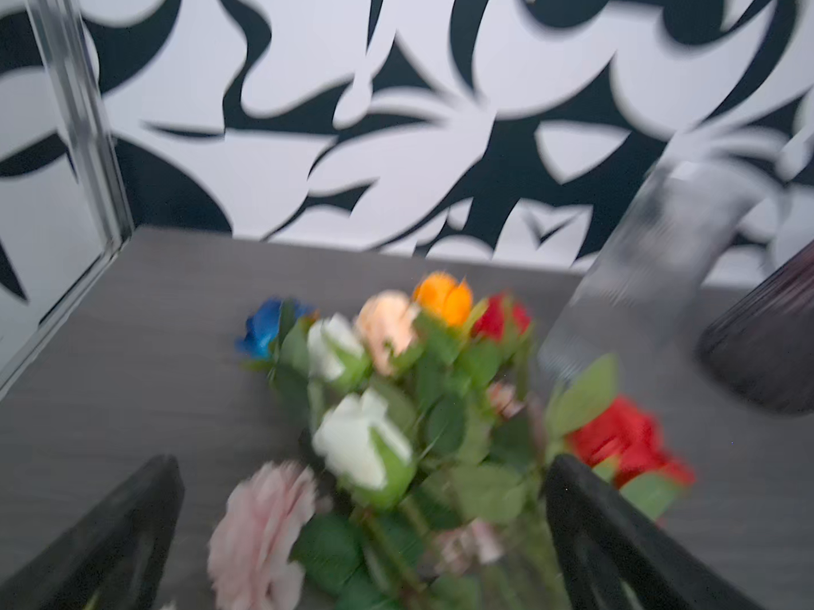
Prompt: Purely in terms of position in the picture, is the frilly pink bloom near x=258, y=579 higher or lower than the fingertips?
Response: Lower.

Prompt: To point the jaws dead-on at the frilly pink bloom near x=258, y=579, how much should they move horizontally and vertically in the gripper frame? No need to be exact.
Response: 51 mm to the left; 142 mm down.

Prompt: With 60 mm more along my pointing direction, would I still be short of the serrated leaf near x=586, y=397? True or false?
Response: True.

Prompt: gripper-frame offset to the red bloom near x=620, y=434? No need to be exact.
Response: 192 mm to the right; 141 mm down; 131 mm forward.

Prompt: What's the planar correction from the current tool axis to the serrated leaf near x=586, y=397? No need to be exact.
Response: 171 mm to the right; 124 mm down.

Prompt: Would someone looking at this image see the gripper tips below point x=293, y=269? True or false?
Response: True.

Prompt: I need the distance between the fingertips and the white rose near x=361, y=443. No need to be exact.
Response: About 135 mm.

